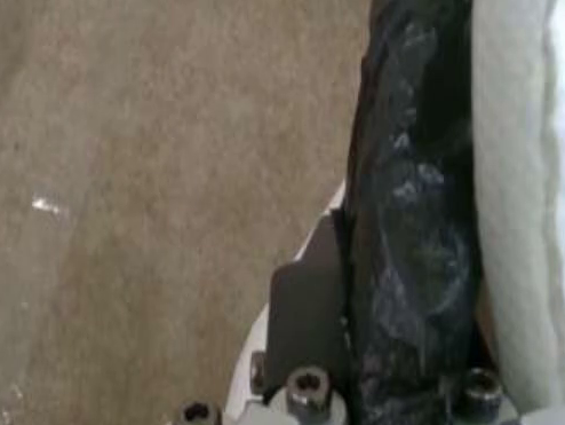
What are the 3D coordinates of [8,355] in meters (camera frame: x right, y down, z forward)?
(-0.248, 0.098, 0.509)

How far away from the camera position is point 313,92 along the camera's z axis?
705 mm

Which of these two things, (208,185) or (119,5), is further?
(119,5)

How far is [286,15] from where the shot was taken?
751 millimetres

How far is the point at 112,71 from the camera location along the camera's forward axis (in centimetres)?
66.3

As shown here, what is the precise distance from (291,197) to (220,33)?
0.20m

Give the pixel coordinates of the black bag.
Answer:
(411, 223)

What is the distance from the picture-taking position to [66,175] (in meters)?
0.59

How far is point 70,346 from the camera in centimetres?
52.2

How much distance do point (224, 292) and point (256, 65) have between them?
0.24 m

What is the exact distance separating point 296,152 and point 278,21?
6.29 inches

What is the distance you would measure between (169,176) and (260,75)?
15.9 centimetres

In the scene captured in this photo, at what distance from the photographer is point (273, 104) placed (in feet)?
2.25

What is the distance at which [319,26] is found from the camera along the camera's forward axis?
754 millimetres

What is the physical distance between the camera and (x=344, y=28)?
2.495ft

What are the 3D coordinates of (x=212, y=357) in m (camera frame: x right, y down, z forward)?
(-0.068, 0.107, 0.541)

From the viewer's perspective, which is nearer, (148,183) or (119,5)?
(148,183)

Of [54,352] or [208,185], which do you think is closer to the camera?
[54,352]
